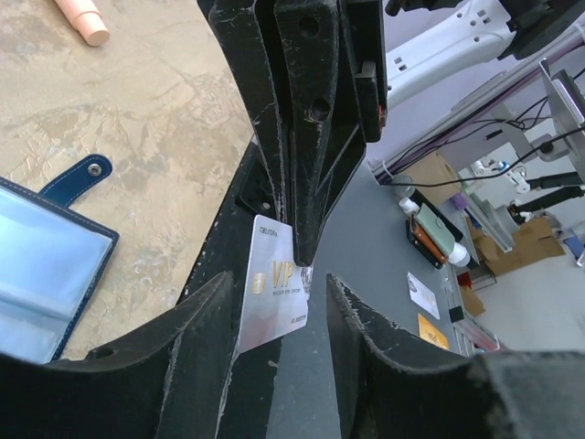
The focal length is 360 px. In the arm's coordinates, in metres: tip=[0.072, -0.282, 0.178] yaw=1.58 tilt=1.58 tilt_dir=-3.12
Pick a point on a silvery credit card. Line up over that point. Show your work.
Silvery credit card: at (277, 290)
Spot straight below the gripper: (269, 287)
Offset right in the picture: about 0.009 m
Offset up in the picture: about 0.005 m
Picture right, in the arm's axes = (cos(yaw), sin(yaw)) = (cos(1.58), sin(1.58)) = (-0.009, 1.000)
Picture up, in the arm's axes = (-sin(yaw), cos(yaw)) = (-1.000, -0.009)
Move = offset right * picture right + offset up * picture up = 0.009 * (-0.009, 1.000) + 0.005 * (-1.000, -0.009) = (-0.005, 0.009) m
Target = tip + move = (0.072, -0.282) + (-0.005, 0.009) = (0.067, -0.273) m
Distance to move = sqrt((-0.005)^2 + 0.009^2) = 0.010 m
Lined up already (within 0.02 m)? 0.010 < 0.02, so yes
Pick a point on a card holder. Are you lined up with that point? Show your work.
Card holder: at (56, 251)
Spot straight below the gripper: (269, 287)
Offset right in the picture: about -0.073 m
Offset up in the picture: about 0.065 m
Picture right, in the arm's axes = (cos(yaw), sin(yaw)) = (cos(1.58), sin(1.58)) = (-0.009, 1.000)
Picture up, in the arm's axes = (-sin(yaw), cos(yaw)) = (-1.000, -0.009)
Move = offset right * picture right + offset up * picture up = -0.073 * (-0.009, 1.000) + 0.065 * (-1.000, -0.009) = (-0.064, -0.074) m
Target = tip + move = (0.072, -0.282) + (-0.064, -0.074) = (0.008, -0.356) m
Distance to move = sqrt((-0.064)^2 + (-0.074)^2) = 0.098 m
Lined up (within 0.02 m)? 0.098 >= 0.02, so no
